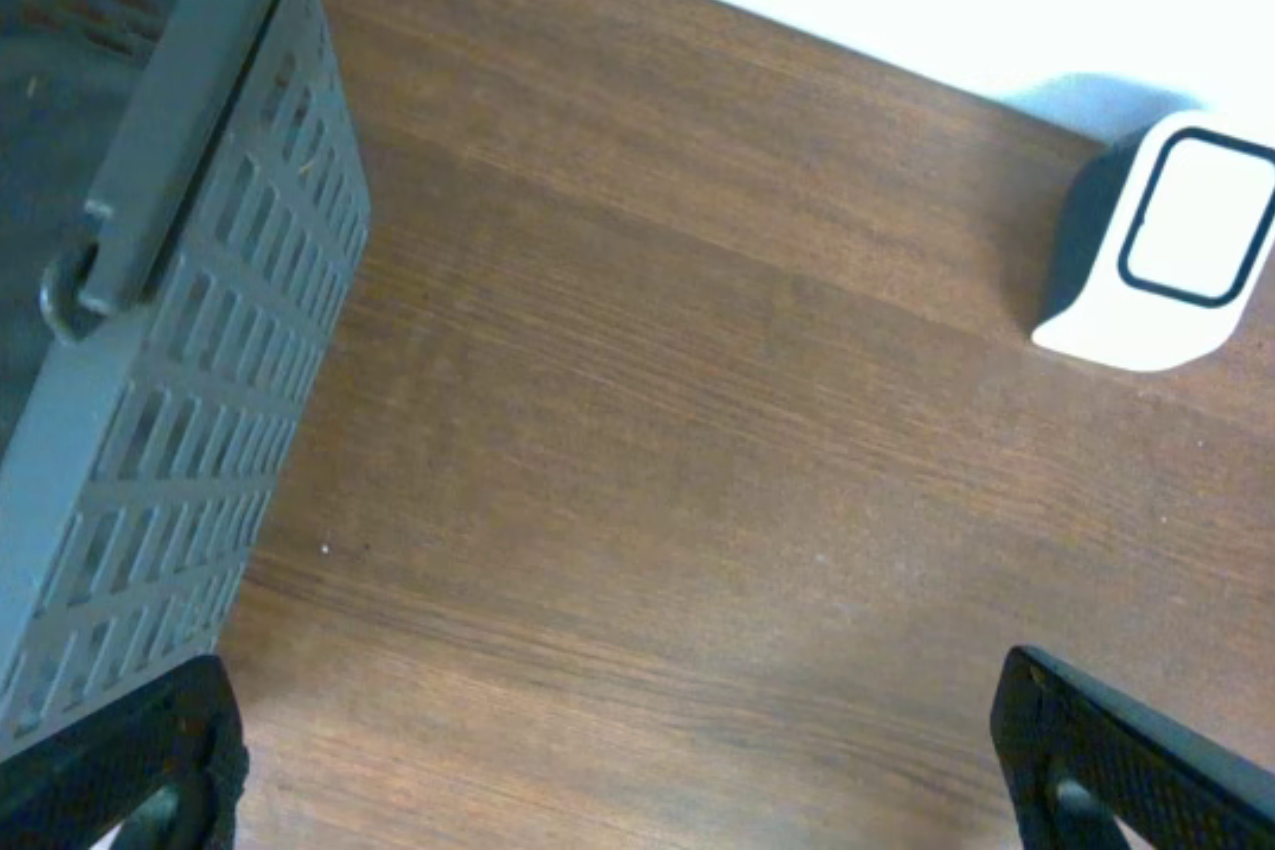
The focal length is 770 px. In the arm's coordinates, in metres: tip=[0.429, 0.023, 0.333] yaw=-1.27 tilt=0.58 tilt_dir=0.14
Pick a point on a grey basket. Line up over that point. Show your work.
Grey basket: at (157, 58)
Where the gripper would land: (559, 552)
Offset right in the image ≈ -0.099 m
Offset up in the image ≈ 0.125 m
Image right, in the arm's axes = (cos(yaw), sin(yaw)) = (cos(-1.27), sin(-1.27)) = (0.296, -0.955)
Image up, in the arm's axes = (-sin(yaw), cos(yaw)) = (0.955, 0.296)
Move = offset right * image right + offset up * image up = -0.099 * (0.296, -0.955) + 0.125 * (0.955, 0.296) = (0.090, 0.132) m
New position = tip + move = (0.429, 0.023) + (0.090, 0.132) = (0.519, 0.155) m
Length of the move = sqrt(0.090^2 + 0.132^2) = 0.160 m
Lined up to begin with (within 0.02 m)? 0.160 >= 0.02, so no
